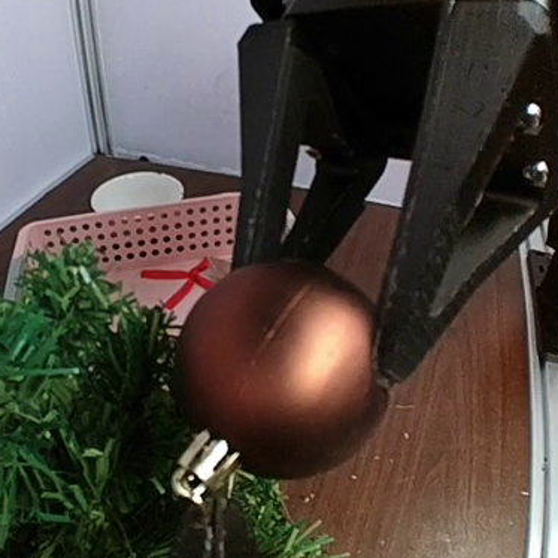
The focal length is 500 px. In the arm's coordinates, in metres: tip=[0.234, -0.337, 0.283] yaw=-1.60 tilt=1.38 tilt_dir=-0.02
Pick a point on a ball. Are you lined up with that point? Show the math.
Ball: at (275, 346)
Spot straight below the gripper: (216, 521)
Error right in the image ≈ 0.012 m
Error up in the image ≈ 0.020 m
Image right, in the arm's axes = (cos(yaw), sin(yaw)) = (cos(-1.60), sin(-1.60)) = (-0.029, -1.000)
Image up, in the arm's axes = (-sin(yaw), cos(yaw)) = (1.000, -0.029)
Move = error right * image right + error up * image up = 0.012 * (-0.029, -1.000) + 0.020 * (1.000, -0.029) = (0.020, -0.013) m
Target = tip + move = (0.234, -0.337) + (0.020, -0.013) = (0.254, -0.350) m
Distance to move = sqrt(0.020^2 + (-0.013)^2) = 0.024 m
Lined up (within 0.02 m)? 0.024 >= 0.02, so no
